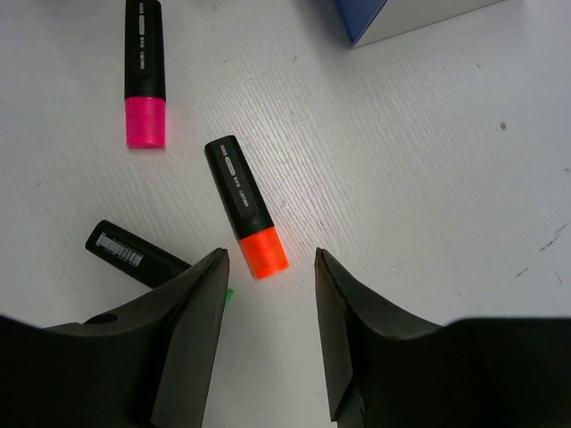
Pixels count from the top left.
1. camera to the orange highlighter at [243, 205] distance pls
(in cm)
24.9 centimetres
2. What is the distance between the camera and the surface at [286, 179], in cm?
26.8 centimetres
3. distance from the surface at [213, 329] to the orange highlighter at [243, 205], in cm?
13.7 centimetres
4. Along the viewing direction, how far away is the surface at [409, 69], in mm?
285 millimetres
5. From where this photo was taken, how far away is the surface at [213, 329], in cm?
12.1 centimetres
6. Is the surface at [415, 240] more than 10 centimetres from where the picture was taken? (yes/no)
yes
